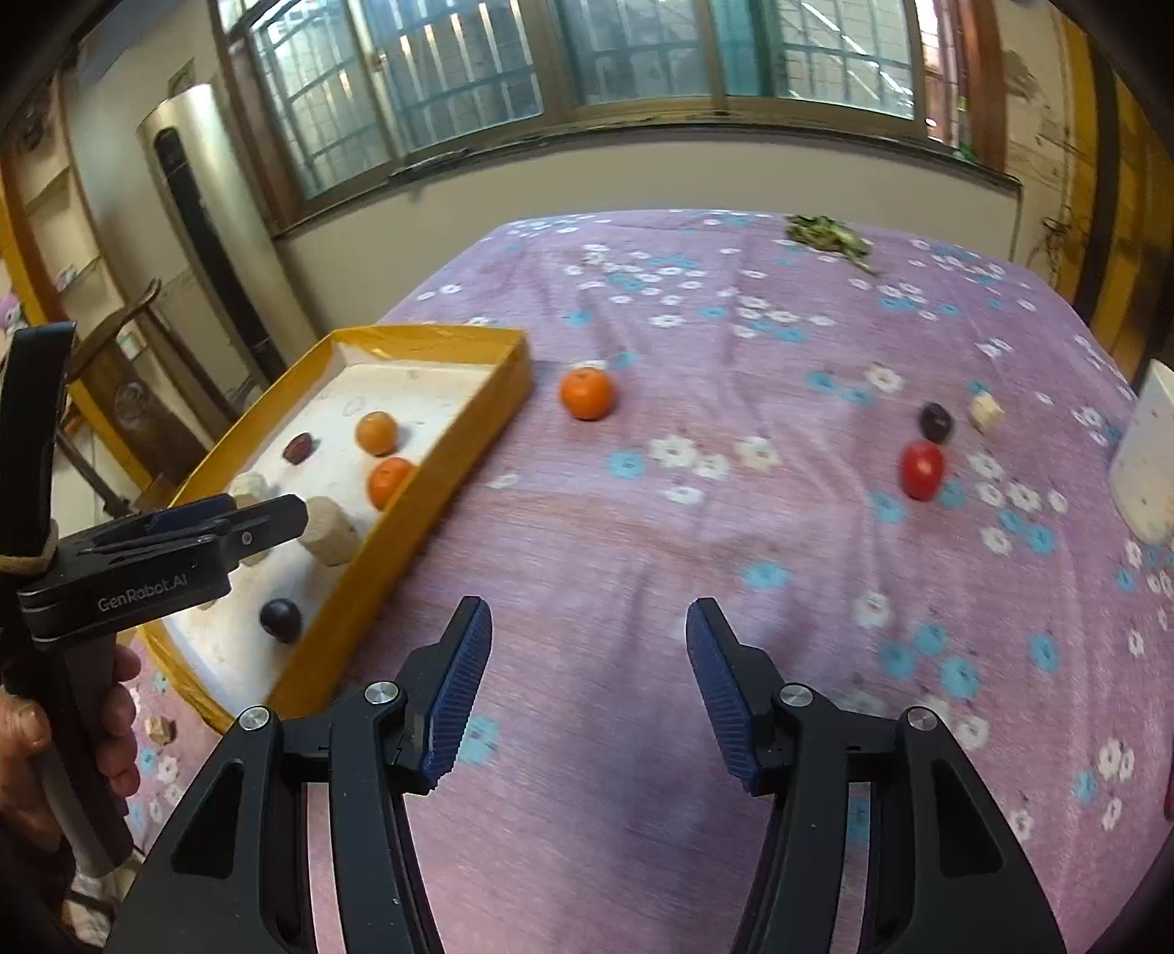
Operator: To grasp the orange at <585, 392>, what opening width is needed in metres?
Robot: roughly 0.035 m
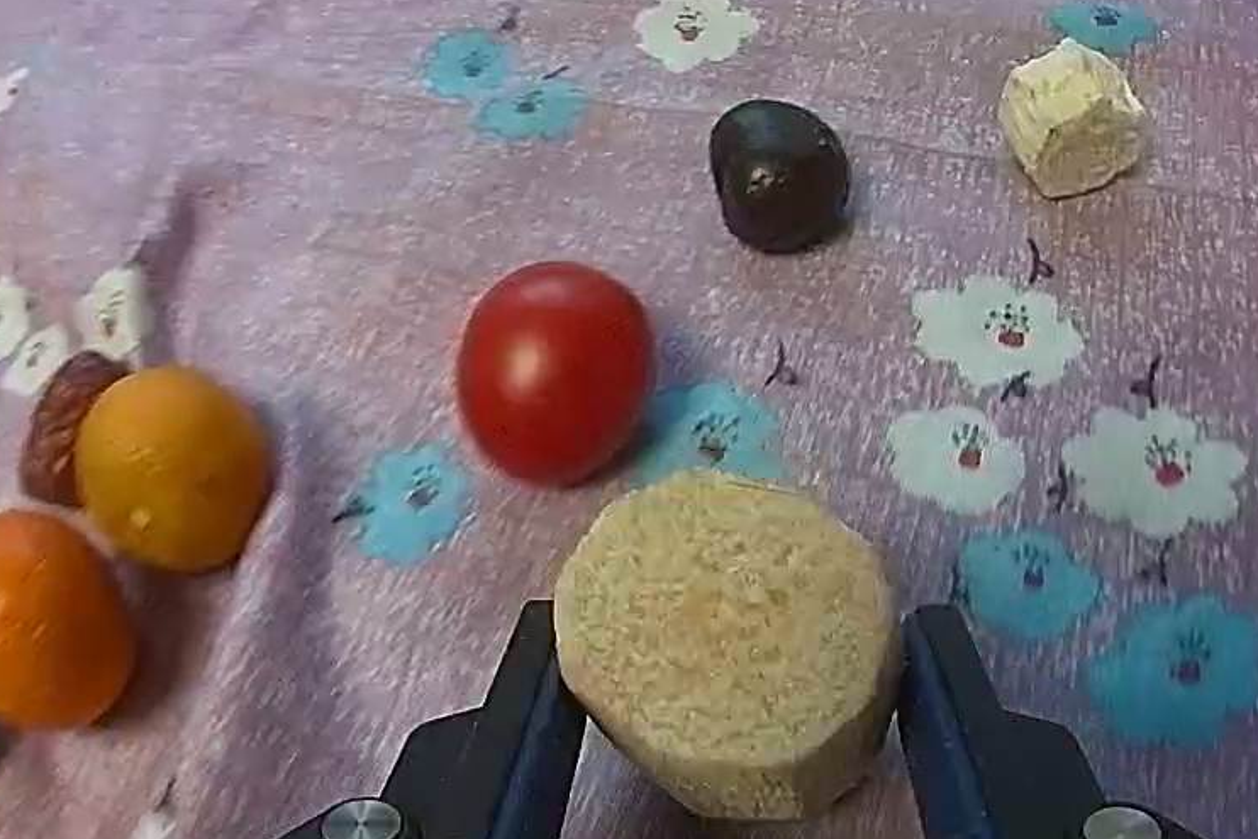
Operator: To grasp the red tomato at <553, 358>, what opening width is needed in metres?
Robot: roughly 0.028 m
